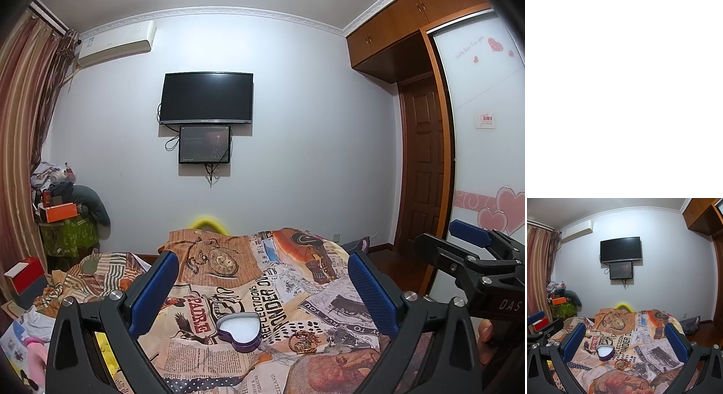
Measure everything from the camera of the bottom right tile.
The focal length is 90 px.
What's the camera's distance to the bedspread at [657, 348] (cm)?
Around 40.8 centimetres.
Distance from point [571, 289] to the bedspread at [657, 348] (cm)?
Just about 199.0 centimetres.
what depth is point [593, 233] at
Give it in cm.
It's 154.6 centimetres away.
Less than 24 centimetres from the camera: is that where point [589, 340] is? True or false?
False.
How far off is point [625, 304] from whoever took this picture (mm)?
It's 1659 millimetres away.
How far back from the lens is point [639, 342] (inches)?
Estimated at 17.9 inches.
